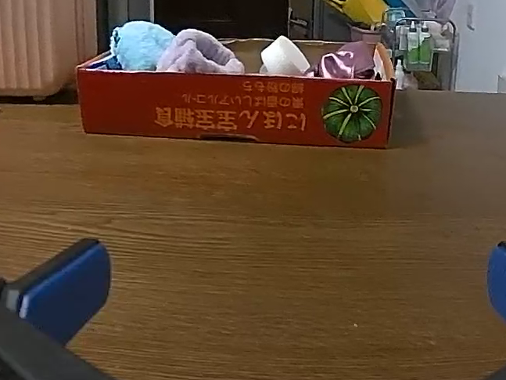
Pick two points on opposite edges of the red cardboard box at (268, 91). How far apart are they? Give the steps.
Real size ≈ 32.2 cm
Edges: (77, 84), (393, 97)
Apparent size = sqrt((393 - 77)^2 + (97 - 84)^2) = 316 px
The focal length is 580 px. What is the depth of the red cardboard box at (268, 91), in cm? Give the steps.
Depth = focal length * real size / apparent size = 580 * 32.2 / 316 = 59.1 cm
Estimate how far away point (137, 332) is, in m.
0.28
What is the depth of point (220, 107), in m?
0.57
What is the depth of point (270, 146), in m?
0.57
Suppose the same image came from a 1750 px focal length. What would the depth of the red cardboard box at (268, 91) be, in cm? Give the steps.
Depth = focal length * real size / apparent size = 1750 * 32.2 / 316 = 178.3 cm
